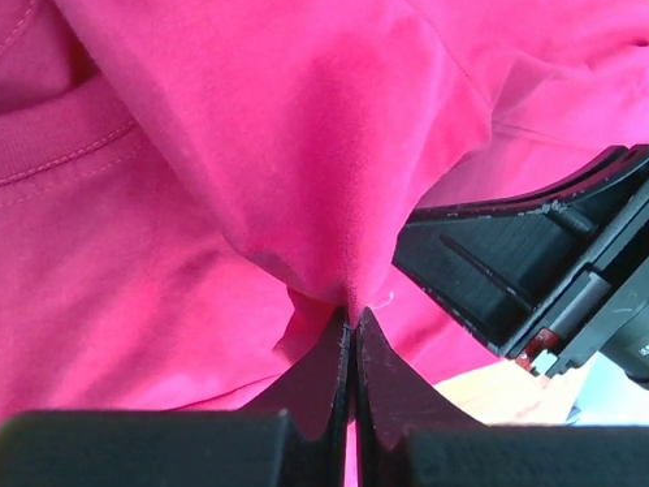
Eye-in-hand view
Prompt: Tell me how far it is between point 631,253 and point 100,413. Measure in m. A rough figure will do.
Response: roughly 0.20 m

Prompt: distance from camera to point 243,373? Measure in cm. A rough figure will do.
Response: Roughly 22 cm.

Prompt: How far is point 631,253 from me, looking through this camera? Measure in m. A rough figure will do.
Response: It's roughly 0.19 m from the lens.

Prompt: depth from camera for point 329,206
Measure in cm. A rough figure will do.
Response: It's roughly 14 cm from the lens.

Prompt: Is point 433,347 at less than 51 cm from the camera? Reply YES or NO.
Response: YES.

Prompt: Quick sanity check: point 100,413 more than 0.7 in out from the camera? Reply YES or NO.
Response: YES.

